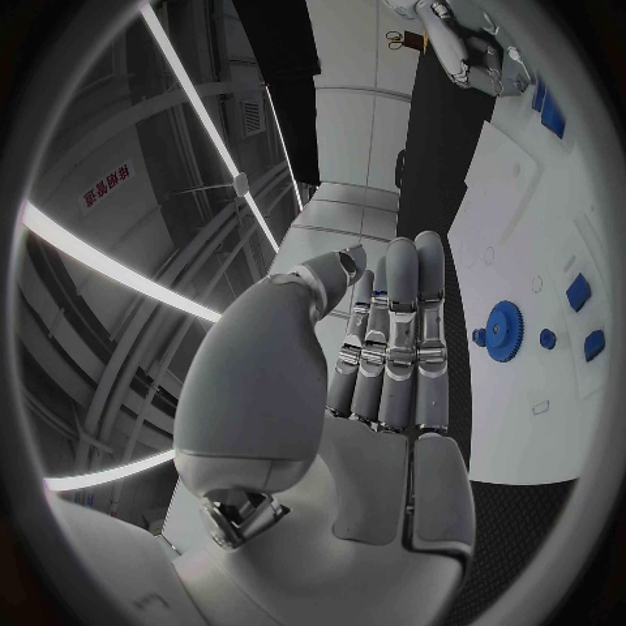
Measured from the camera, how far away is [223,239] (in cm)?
212.4

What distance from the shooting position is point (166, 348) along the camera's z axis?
173.5 centimetres

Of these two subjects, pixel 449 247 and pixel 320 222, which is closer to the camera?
pixel 449 247

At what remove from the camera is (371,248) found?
178.5 cm

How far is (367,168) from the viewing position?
153.6cm

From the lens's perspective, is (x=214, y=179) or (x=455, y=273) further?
(x=214, y=179)

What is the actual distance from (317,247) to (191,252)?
4.730ft

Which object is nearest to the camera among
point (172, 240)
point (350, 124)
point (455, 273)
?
point (455, 273)

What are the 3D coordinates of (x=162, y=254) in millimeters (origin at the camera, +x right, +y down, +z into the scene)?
(-1918, -573, 1664)

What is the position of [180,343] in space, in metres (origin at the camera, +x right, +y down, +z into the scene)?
(-1.784, 0.330, 1.908)

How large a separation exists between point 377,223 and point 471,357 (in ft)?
6.627

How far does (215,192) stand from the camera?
7.164 ft

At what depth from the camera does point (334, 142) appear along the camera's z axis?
1440 mm

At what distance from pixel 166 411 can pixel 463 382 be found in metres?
2.941

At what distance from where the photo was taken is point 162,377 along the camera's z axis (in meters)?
1.539

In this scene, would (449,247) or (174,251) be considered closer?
(449,247)

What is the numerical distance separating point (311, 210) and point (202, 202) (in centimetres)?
162.5

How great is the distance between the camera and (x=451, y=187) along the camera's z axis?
31.1 cm

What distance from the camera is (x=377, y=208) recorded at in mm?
2053

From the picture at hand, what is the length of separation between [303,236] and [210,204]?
61.33 inches

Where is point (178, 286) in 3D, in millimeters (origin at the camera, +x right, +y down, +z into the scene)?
(-1577, -239, 1647)

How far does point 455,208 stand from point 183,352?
2.726 m

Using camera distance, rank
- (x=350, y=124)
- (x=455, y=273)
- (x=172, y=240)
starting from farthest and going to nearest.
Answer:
(x=172, y=240)
(x=350, y=124)
(x=455, y=273)
